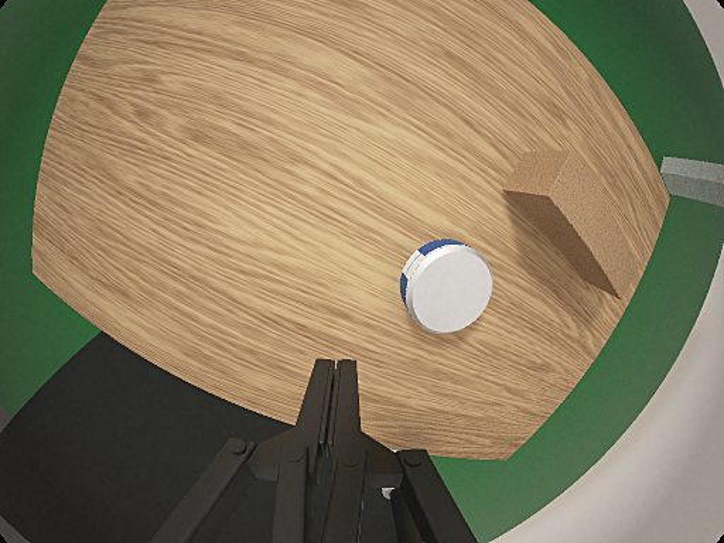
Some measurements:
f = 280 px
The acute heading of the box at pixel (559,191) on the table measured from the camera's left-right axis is 33 degrees.
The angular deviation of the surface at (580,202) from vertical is 90 degrees.
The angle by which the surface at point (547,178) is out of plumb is 1 degree.
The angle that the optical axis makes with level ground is 70 degrees.
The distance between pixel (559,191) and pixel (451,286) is 12.3 cm.
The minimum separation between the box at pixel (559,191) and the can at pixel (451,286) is 6.8 cm.
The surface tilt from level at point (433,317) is 0 degrees.
